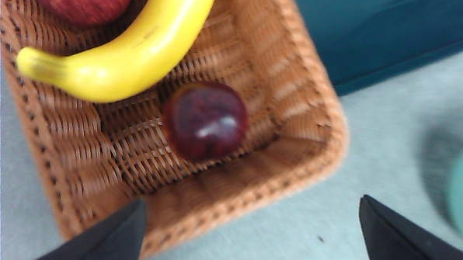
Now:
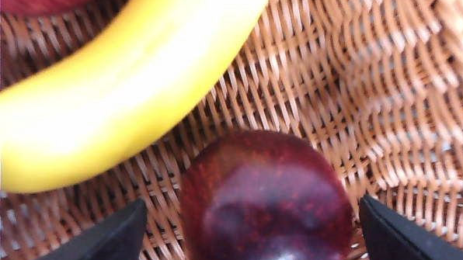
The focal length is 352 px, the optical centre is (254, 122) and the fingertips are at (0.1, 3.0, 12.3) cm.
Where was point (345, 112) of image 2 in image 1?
[256, 82]
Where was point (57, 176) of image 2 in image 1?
[105, 93]
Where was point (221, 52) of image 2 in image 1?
[185, 34]
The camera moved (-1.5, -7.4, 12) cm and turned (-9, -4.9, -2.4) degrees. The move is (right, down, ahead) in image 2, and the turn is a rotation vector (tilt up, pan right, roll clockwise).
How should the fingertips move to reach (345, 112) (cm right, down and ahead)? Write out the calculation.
Same point in image 1: (256, 82)
Lens distortion: small
Corrected for the turn = (256, 82) rotated by (9, 4.9, 2.4) degrees = (290, 25)
Shift in y = 25 - 112 = -87 px
Pixels from centre = 25 - 122 = -97 px
Depth = (focal length · move down - pixels from centre · move ahead) / shift = (352 · (-7.4) - (-97) · 12) / (-87) = (-2604.8 - (-1164)) / (-87) = -1440.8 / (-87) = 16.6 cm
Right of the camera = (x - centre x) · depth / focal length = (345 - 254) · 16.6 / 352 = 4.3 cm
Down from the camera = (y - centre y) · depth / focal length = (112 - 122) · 16.6 / 352 = -0.5 cm
From the fingertips = (right, down, depth) - fingertips = (4.3, -0.5, 16.6) - (0.1, 3.0, 12.3) = (4.2, -3.5, 4.3) cm
Would closing now pinch that exact spot? no
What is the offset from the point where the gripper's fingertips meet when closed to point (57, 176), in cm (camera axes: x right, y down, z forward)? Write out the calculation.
Same point in image 1: (105, 93)
Lens distortion: small
Corrected for the turn = (105, 93) rotated by (9, 4.9, 2.4) degrees = (138, 32)
Shift in y = 32 - 176 = -144 px
Pixels from centre = 32 - 122 = -90 px
Depth = (focal length · move down - pixels from centre · move ahead) / shift = (352 · (-7.4) - (-90) · 12) / (-144) = (-2604.8 - (-1080)) / (-144) = -1524.8 / (-144) = 10.6 cm
Right of the camera = (x - centre x) · depth / focal length = (57 - 254) · 10.6 / 352 = -5.9 cm
Down from the camera = (y - centre y) · depth / focal length = (176 - 122) · 10.6 / 352 = 1.6 cm
From the fingertips = (right, down, depth) - fingertips = (-5.9, 1.6, 10.6) - (0.1, 3.0, 12.3) = (-6.0, -1.4, -1.7) cm
Would closing now pinch that exact spot? no
